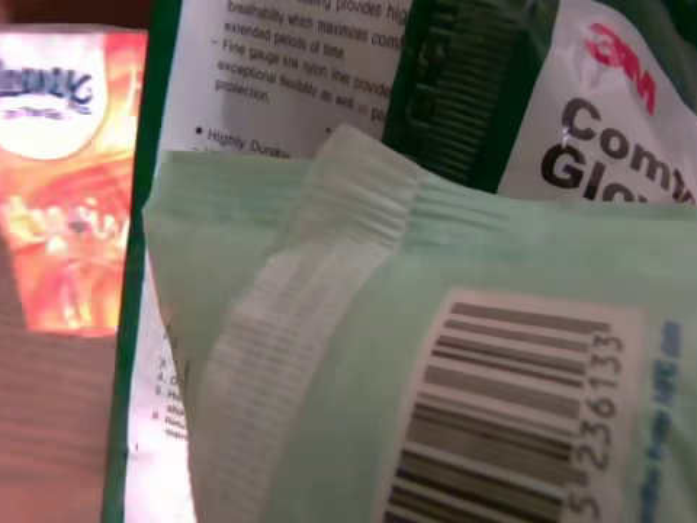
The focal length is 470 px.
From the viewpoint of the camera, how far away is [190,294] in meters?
0.09

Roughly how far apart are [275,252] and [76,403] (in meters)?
0.13

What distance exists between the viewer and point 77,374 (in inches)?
6.66

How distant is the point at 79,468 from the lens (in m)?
0.19

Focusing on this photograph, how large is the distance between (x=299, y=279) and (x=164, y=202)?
0.04m

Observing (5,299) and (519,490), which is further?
(5,299)

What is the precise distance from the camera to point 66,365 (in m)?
0.17

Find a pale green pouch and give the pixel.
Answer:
[363,291]

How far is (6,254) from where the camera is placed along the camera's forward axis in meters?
0.15

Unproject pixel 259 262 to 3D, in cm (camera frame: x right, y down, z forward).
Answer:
(-1.6, 0.0, 8.8)

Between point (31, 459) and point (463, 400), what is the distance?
0.19 meters

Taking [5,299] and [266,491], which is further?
[5,299]

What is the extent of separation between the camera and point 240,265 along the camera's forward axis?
8.9 cm

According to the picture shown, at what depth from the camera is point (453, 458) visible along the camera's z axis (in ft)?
0.19

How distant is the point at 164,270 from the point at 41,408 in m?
0.12

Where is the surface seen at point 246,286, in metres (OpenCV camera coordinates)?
(-0.018, 0.004, 0.086)

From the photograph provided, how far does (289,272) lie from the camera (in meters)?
0.09

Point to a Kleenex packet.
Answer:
(53,173)
